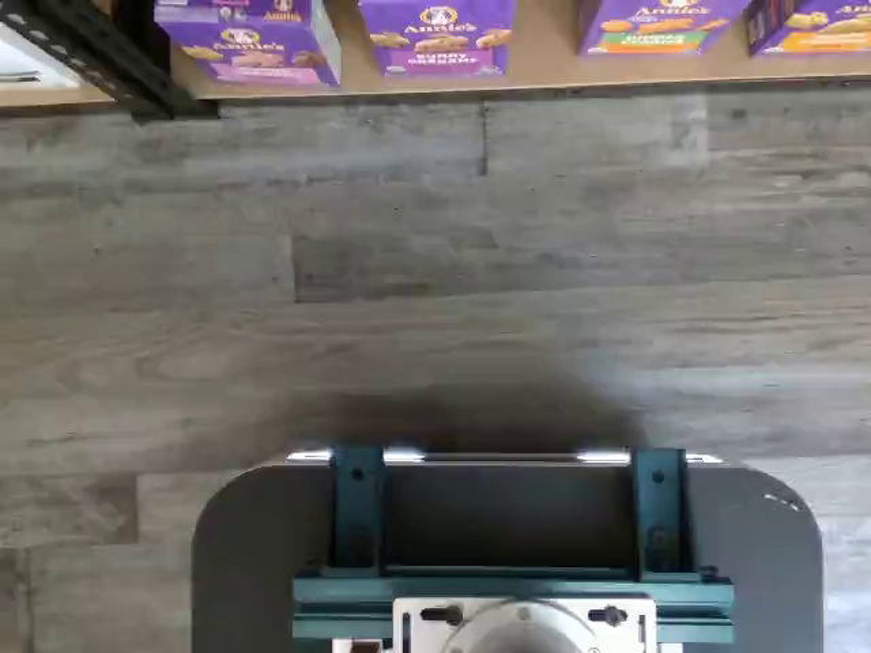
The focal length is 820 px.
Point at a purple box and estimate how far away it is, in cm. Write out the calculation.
Pixel: (244, 40)
Opposite edges: (173, 44), (327, 44)
Size in the image = 327 - 173 = 154 px
True size: about 14.6 cm
Distance from the camera = focal length * true size / size in the image = 820 * 14.6 / 154 = 77.7 cm
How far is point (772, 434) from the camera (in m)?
0.98
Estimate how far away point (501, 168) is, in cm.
98.9
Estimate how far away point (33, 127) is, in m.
1.01
